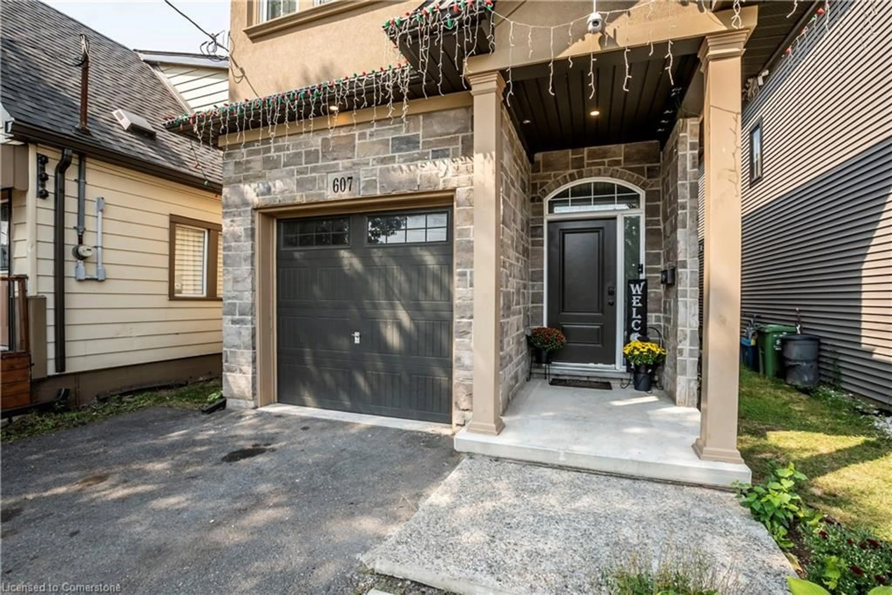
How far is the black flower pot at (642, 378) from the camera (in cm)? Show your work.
Opposite edges: (642, 364), (642, 391)
Real size ≈ 31.6 cm
Apparent size = 391 - 364 = 27 px
Focal length ≈ 390 px
Depth = focal length · real size / apparent size = 390 · 31.6 / 27 = 456.4 cm
